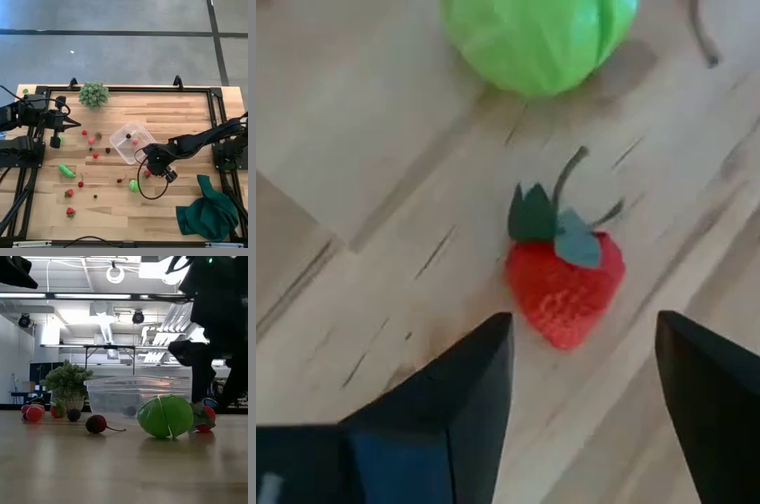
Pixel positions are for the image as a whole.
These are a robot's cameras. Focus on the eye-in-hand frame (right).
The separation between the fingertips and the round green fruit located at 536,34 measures 75 mm.
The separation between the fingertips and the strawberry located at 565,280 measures 19 mm.
